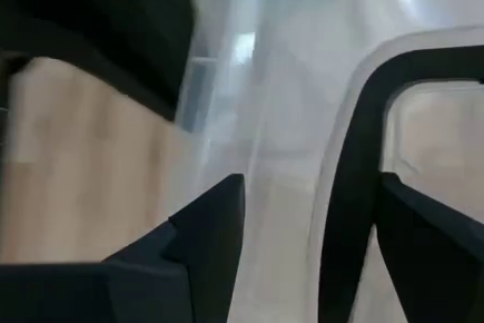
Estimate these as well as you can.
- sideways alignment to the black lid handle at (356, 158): right 0.01 m
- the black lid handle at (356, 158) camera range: 0.09 m
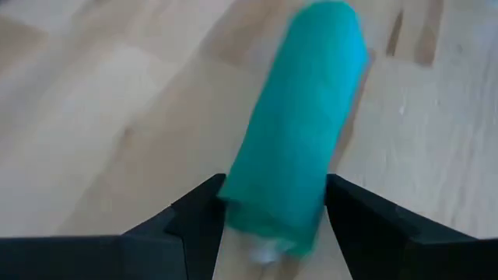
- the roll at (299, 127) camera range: 0.10 m
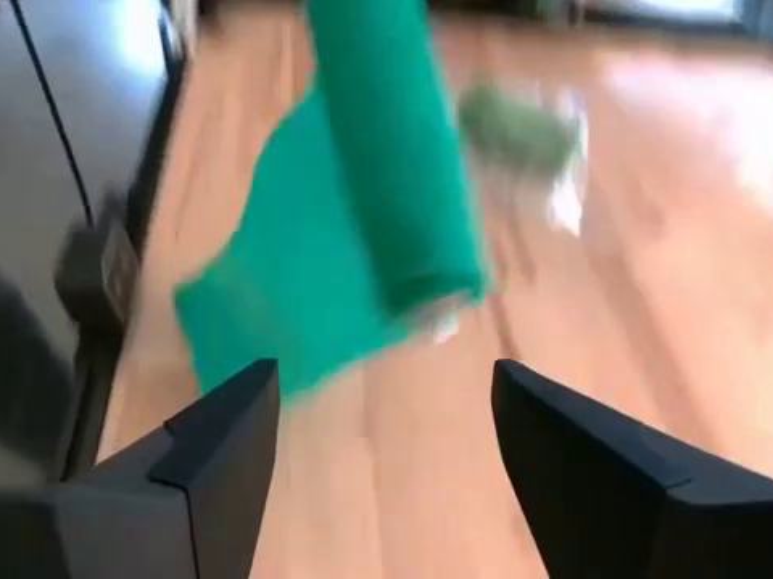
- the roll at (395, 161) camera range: 0.13 m
